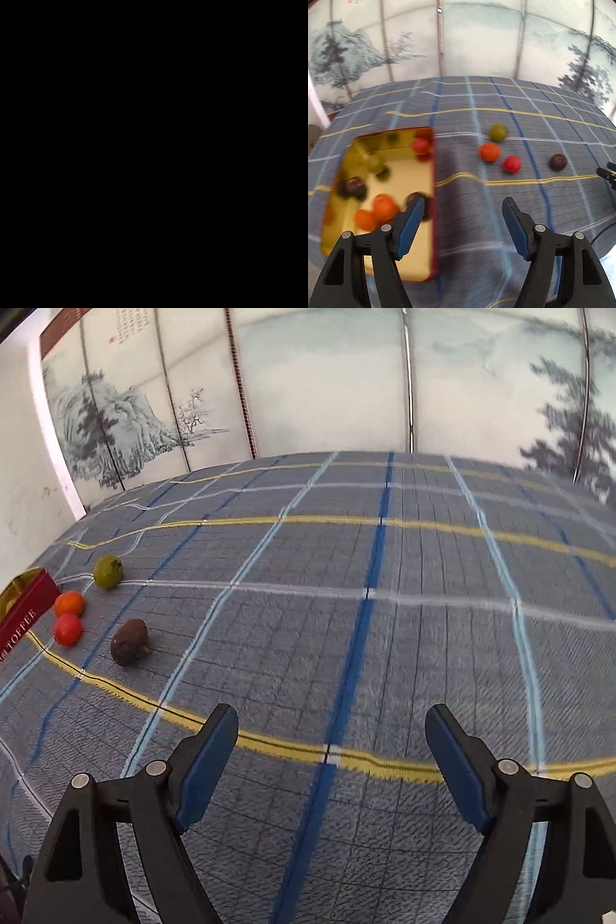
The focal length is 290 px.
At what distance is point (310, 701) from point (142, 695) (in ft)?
0.36

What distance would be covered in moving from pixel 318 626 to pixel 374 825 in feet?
0.39

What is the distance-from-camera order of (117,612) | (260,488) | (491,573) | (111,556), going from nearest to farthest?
(491,573), (117,612), (111,556), (260,488)

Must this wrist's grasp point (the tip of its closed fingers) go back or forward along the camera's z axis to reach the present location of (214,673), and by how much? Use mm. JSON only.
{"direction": "forward", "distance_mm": 38}

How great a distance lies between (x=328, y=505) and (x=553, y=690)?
0.27 metres

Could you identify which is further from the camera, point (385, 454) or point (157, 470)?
point (157, 470)

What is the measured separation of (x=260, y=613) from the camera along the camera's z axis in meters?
0.20

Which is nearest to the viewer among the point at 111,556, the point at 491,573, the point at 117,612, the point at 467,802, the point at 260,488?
the point at 467,802

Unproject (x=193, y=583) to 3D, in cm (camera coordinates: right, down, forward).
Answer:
(-9.7, -2.8, 23.4)

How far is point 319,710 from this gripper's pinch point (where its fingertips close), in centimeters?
1.3

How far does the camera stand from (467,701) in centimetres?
12.5

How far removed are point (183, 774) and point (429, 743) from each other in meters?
0.09

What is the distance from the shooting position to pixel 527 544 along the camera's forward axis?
0.21 m

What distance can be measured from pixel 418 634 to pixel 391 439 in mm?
776

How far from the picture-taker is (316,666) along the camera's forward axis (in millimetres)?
157

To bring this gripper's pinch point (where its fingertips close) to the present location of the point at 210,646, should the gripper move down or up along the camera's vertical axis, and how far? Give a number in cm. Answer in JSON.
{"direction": "up", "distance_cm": 2.4}

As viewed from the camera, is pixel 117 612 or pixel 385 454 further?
pixel 385 454

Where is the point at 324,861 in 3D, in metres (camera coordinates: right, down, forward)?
(0.004, 0.097, 0.085)

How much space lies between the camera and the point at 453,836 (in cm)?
8.1

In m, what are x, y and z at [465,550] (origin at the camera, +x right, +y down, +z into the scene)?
(0.131, -0.057, 0.216)

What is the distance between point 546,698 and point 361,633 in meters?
0.12

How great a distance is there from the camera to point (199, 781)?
72 mm

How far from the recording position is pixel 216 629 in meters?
0.19

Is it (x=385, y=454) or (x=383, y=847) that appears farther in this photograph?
(x=385, y=454)

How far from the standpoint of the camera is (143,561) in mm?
290

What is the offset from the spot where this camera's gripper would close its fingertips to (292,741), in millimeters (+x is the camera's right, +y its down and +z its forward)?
(-19, 16, 1)

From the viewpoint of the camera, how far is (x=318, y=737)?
12.7 centimetres
